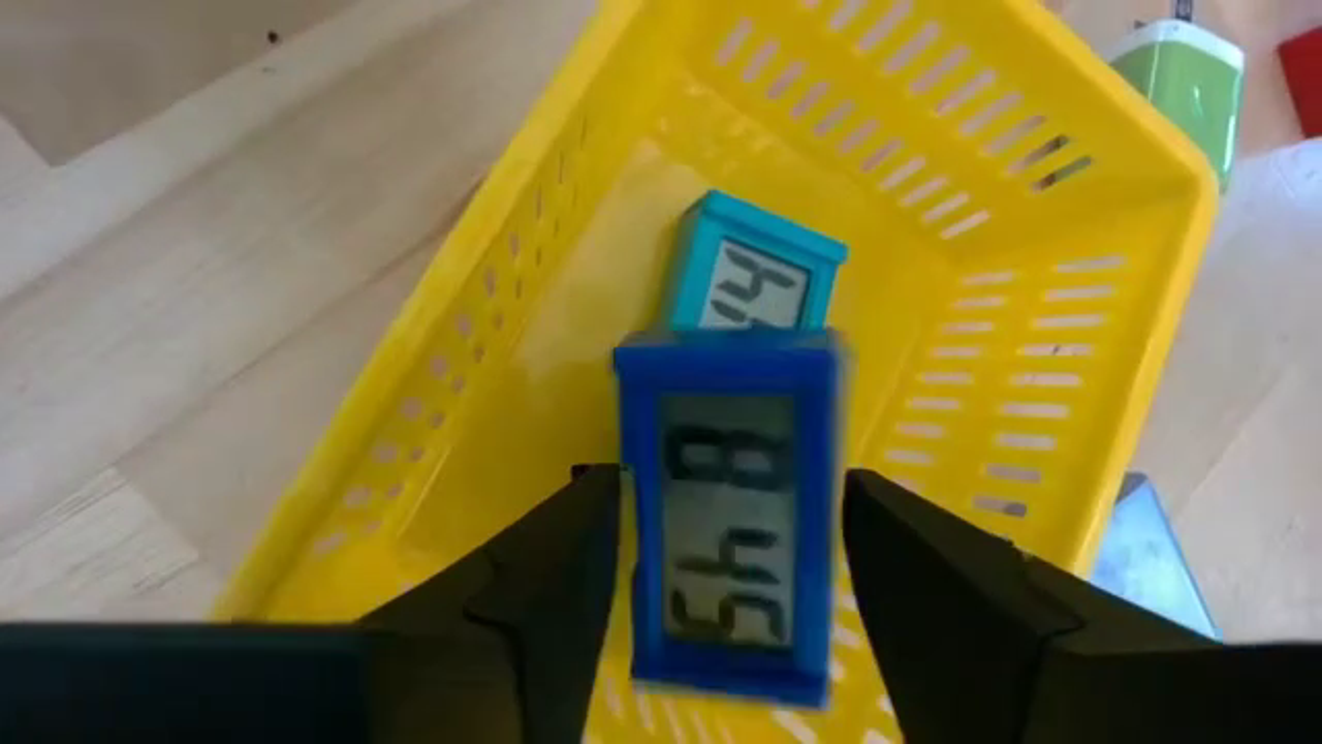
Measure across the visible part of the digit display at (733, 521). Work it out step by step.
True size ~ 2.1 cm
Edges: (664, 521), (794, 521)
Size in pixels = 794 - 664 = 130 px
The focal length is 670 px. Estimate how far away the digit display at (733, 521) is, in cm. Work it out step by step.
Distance = focal length * true size / size in pixels = 670 * 2.1 / 130 = 10.8 cm
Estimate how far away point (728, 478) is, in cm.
10.5
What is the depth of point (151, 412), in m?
0.119
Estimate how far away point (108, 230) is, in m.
0.118
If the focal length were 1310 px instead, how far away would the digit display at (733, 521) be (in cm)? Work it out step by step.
Distance = focal length * true size / size in pixels = 1310 * 2.1 / 130 = 21.2 cm
